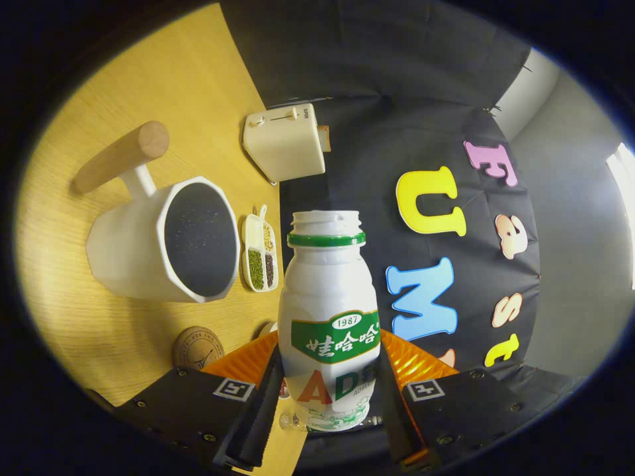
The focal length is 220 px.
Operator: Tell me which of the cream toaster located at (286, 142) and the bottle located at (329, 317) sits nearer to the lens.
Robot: That's the bottle.
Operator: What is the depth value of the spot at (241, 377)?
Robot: I'd estimate 7.8 cm.
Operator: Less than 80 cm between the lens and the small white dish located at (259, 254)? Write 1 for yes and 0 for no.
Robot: 1
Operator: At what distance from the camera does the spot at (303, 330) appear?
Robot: Close to 8.9 cm.
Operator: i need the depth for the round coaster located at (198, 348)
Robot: 15.7 cm, roughly.
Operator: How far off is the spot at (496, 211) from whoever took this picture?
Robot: I'd estimate 64.0 cm.
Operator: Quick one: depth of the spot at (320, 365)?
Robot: 8.6 cm from the camera.
